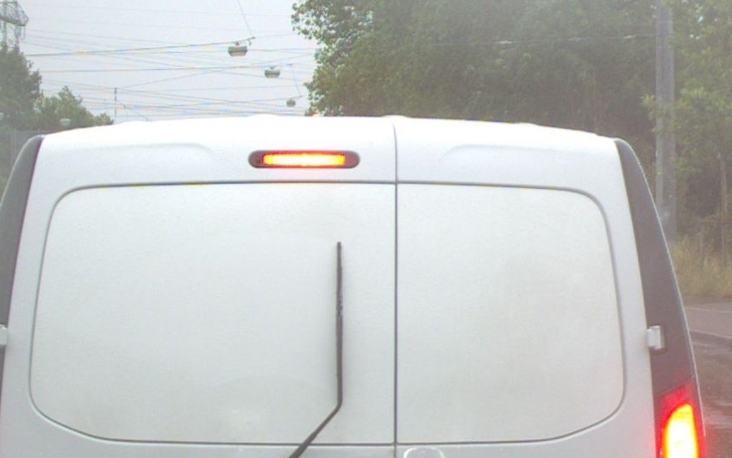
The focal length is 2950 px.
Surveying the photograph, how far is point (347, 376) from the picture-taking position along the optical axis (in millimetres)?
6164

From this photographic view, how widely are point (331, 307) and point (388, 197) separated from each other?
274mm

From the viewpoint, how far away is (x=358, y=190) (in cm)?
621

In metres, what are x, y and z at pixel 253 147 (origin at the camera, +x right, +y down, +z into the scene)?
(-0.24, -0.17, 6.26)

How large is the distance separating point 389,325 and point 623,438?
0.55 metres

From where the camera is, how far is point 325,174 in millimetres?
6243

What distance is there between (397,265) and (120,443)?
2.26 feet

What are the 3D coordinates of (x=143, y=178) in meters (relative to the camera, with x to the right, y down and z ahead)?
(-0.47, -0.10, 6.25)

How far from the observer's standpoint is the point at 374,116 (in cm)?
622

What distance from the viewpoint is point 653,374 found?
6.20 m

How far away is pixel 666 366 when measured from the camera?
20.4 feet

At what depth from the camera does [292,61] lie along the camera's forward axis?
619 cm

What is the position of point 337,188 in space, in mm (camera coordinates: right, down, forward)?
(-66, -93, 6876)

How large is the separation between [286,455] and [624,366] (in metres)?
0.74

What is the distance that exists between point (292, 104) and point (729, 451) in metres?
1.18

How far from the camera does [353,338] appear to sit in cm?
618

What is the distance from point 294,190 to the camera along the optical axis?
20.5ft

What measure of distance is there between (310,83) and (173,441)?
799 millimetres
